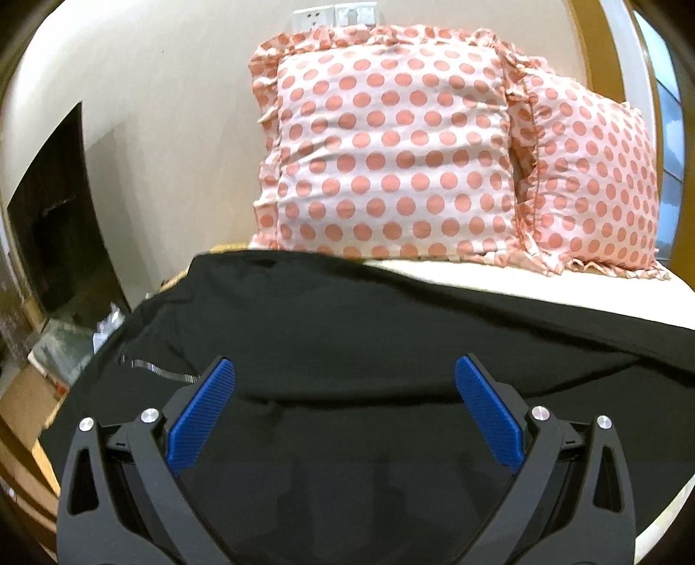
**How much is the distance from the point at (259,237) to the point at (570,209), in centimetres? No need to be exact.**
59cm

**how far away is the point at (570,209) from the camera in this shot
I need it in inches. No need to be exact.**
13in

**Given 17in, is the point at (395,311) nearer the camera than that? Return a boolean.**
True

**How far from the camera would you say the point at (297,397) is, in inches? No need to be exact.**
8in

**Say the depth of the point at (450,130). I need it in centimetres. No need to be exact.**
34cm

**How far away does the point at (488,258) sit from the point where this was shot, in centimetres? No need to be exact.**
37cm

